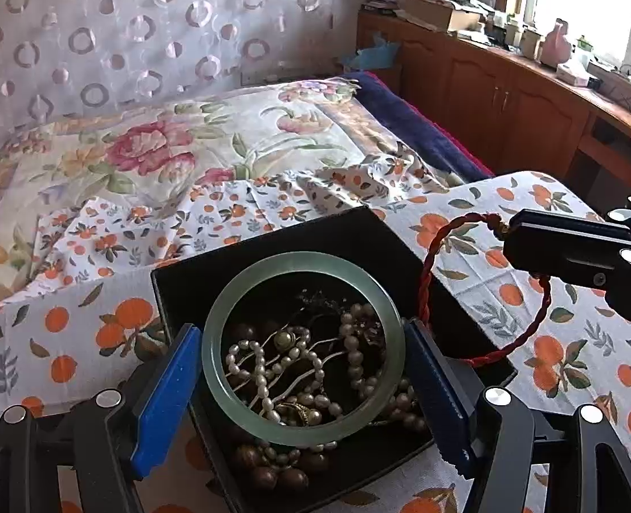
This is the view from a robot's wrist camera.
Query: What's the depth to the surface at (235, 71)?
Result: 175.4 cm
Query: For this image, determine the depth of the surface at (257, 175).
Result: 78.9 cm
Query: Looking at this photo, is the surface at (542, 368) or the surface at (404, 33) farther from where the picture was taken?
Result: the surface at (404, 33)
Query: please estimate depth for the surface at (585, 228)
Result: 10.3 cm
